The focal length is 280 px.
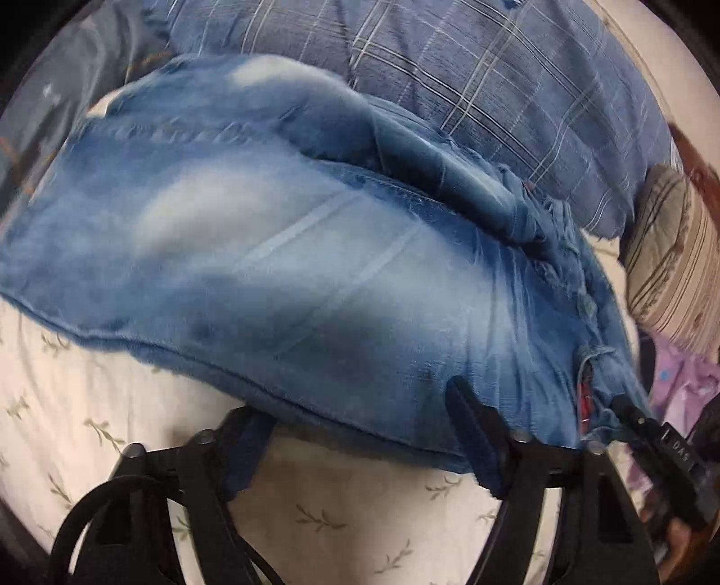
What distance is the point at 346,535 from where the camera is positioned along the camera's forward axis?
0.110 metres

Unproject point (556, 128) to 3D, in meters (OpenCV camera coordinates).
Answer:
(0.285, -0.262, 0.271)

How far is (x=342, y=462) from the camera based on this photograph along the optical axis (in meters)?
0.128

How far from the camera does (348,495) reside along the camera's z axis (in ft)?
0.397

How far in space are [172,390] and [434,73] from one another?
0.394m

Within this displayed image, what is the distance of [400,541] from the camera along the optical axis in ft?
0.386

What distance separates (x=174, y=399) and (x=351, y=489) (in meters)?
0.102

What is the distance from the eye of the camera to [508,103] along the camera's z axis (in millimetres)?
259

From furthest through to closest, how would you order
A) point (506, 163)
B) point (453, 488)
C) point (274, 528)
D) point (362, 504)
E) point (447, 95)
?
point (506, 163) → point (447, 95) → point (453, 488) → point (362, 504) → point (274, 528)

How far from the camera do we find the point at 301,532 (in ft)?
0.339

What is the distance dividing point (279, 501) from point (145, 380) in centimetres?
9.1

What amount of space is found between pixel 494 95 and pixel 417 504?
0.434 meters

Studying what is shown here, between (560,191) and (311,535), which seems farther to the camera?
(560,191)

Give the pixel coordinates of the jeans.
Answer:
[288,269]

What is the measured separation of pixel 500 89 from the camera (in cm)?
24.7

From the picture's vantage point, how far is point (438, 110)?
0.902 feet

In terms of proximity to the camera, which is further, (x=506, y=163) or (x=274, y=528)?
(x=506, y=163)

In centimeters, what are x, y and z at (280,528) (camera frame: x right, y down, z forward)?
(-4.2, 11.1, 10.1)
